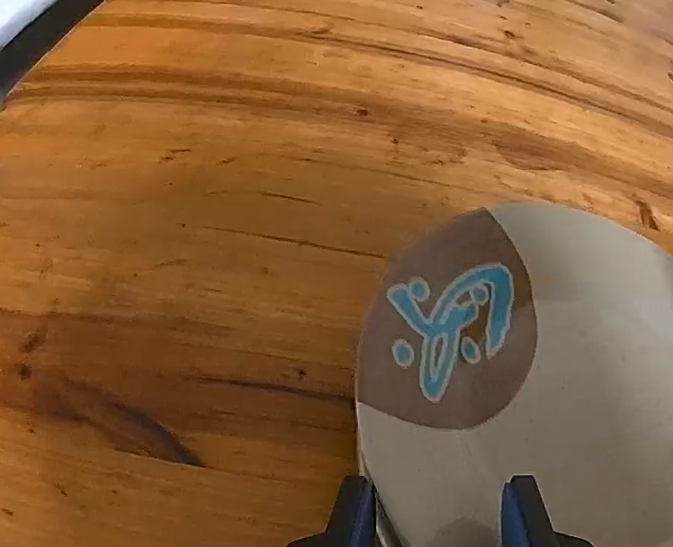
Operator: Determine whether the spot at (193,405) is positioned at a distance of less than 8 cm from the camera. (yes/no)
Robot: No
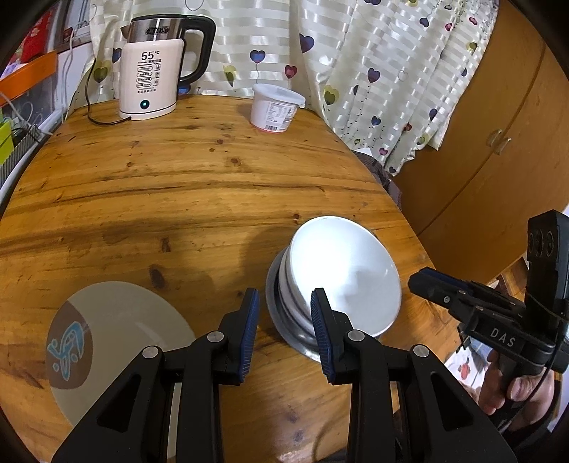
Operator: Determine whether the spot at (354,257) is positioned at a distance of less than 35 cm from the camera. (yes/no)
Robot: Yes
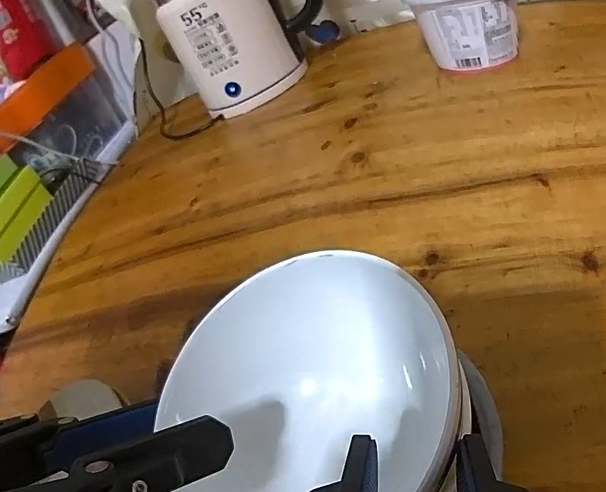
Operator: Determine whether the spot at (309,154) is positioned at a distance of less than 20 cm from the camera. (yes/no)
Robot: No
